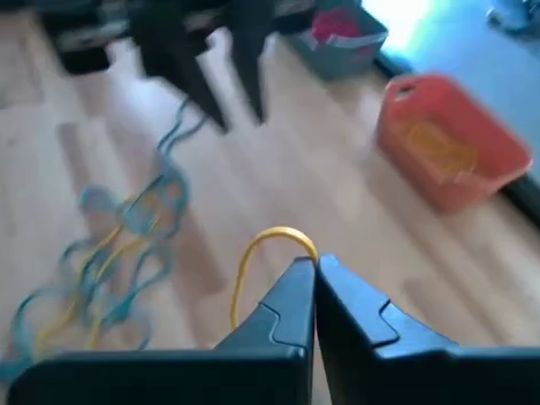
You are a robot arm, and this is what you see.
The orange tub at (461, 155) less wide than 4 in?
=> No.
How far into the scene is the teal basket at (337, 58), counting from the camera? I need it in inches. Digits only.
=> 17.9
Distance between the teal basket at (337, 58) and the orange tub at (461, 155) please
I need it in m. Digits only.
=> 0.188
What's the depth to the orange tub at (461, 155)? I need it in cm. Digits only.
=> 43.5
